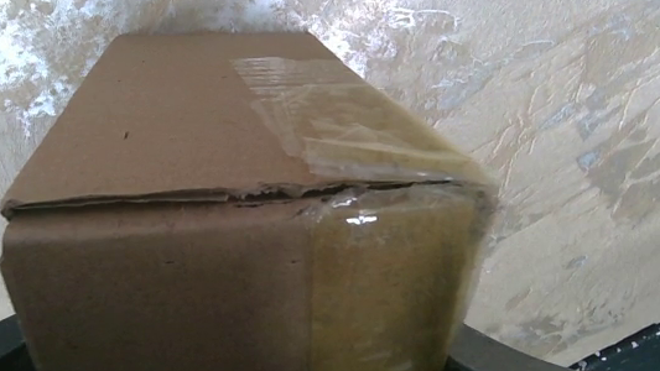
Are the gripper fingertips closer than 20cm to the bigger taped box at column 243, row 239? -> Yes.
